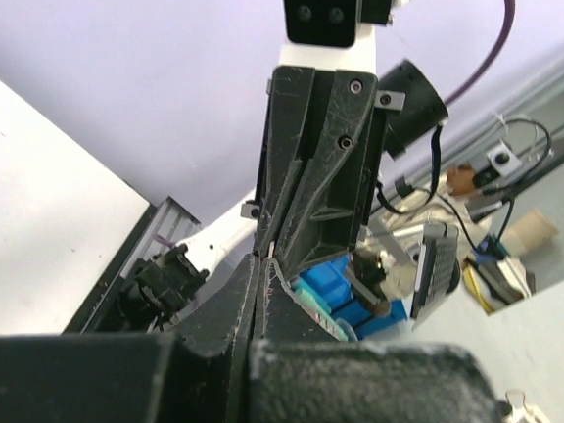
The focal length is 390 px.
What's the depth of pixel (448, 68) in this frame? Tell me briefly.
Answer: 66.8 centimetres, roughly.
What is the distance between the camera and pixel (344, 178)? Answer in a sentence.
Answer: That's 21.5 centimetres.
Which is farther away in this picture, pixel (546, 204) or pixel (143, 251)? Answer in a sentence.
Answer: It would be pixel (546, 204).
